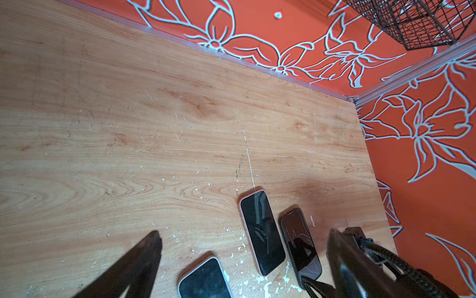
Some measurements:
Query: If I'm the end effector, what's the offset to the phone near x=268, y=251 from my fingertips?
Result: Right 5.9 cm, then down 26.1 cm, then forward 15.7 cm.
